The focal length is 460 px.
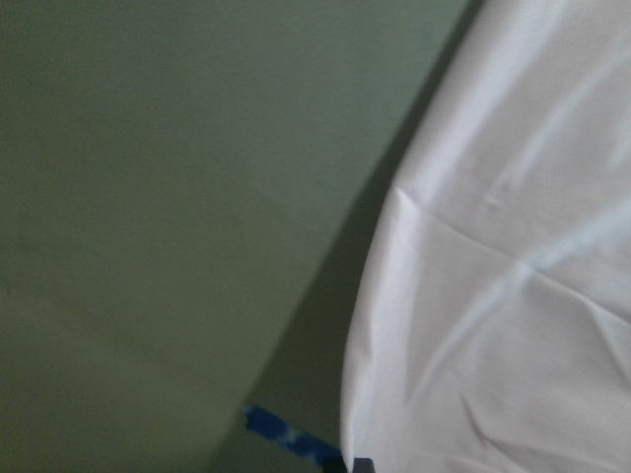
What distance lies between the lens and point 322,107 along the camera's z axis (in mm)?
180

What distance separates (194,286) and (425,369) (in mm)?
103

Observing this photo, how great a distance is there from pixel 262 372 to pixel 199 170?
85 millimetres

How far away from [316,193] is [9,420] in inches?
5.74

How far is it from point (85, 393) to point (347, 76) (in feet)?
0.524

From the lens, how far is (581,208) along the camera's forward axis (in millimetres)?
201

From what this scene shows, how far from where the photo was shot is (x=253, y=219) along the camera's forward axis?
0.180 metres

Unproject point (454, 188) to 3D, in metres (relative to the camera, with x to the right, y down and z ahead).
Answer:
(0.057, -0.021, 0.191)

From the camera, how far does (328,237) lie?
186 millimetres

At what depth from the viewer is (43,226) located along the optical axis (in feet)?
0.551

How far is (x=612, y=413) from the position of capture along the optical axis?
0.701ft

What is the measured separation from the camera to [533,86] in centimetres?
19.2

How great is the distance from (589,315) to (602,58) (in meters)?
0.113

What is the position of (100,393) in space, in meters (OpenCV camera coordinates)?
(-0.083, 0.060, 0.177)

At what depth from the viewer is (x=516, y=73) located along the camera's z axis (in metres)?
0.190

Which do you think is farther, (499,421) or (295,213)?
(499,421)

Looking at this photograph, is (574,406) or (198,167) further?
(574,406)

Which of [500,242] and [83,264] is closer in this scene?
[83,264]

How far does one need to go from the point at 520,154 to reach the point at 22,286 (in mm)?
203

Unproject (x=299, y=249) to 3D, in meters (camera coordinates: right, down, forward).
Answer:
(-0.007, 0.004, 0.184)

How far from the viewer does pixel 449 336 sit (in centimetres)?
19.7
